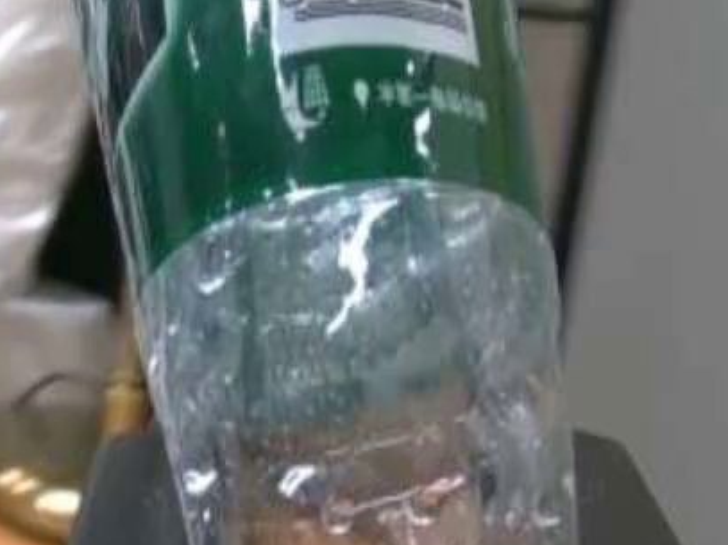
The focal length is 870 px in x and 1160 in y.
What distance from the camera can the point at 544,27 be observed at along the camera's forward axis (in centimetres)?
51.5

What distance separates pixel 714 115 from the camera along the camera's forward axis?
0.46 m

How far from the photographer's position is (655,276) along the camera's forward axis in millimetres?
483

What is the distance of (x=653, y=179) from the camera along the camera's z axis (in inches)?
18.99

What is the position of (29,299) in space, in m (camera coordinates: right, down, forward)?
(-0.290, 0.017, 0.732)

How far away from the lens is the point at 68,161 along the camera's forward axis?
732 millimetres

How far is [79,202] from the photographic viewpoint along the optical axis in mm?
744

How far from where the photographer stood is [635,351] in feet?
1.61

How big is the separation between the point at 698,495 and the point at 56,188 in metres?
0.53

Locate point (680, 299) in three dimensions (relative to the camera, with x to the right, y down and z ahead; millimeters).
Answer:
(164, 12, 476)

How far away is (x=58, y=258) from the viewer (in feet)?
2.46

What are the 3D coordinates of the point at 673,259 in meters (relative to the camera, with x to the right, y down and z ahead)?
(0.160, -0.003, 0.477)

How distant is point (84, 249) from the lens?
0.75 meters
